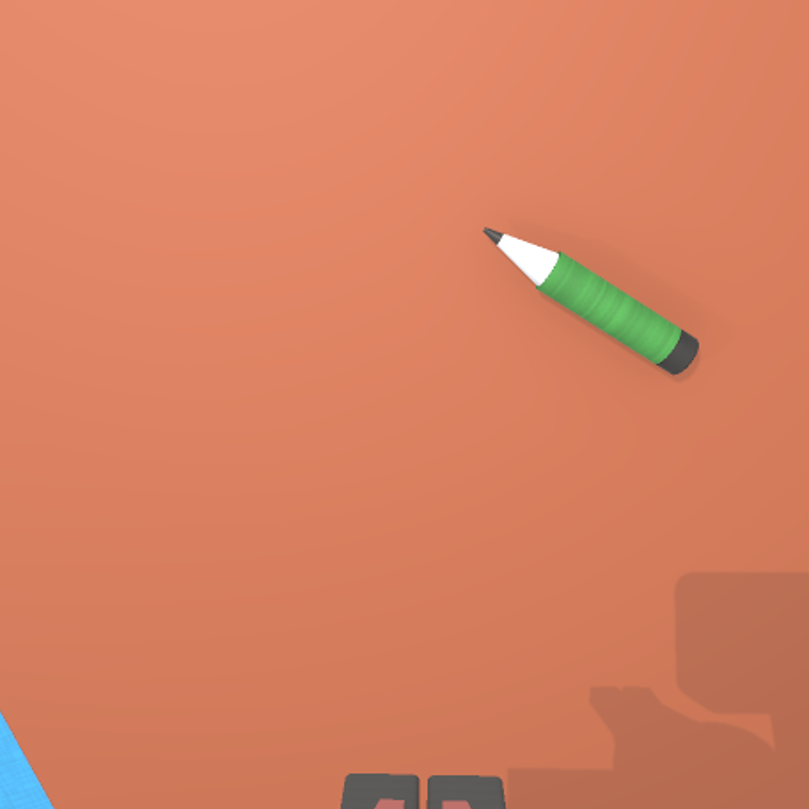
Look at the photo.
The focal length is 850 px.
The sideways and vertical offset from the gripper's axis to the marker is 6.0 cm right and 5.1 cm up.
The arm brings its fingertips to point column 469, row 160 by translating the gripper 1.4 cm right, 10.0 cm up and 21.0 cm forward.
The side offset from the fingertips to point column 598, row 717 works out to 7.1 cm right.
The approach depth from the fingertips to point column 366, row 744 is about 21.7 cm.
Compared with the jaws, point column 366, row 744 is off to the left.
